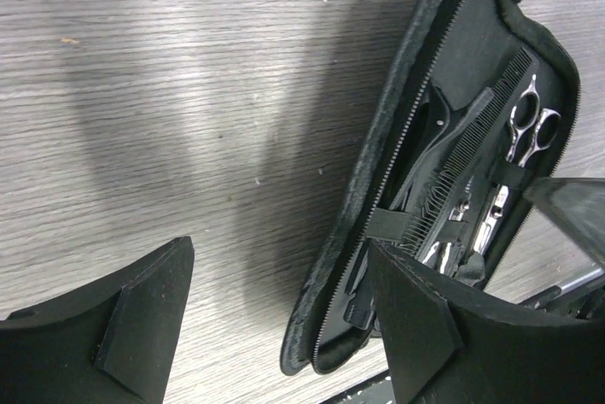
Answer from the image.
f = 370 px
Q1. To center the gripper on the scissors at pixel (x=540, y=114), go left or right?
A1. right

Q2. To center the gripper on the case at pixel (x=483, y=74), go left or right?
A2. right

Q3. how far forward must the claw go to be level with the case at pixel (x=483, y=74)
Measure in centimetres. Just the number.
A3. 10.5

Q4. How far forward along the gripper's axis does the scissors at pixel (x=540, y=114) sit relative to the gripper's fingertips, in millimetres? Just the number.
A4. 113

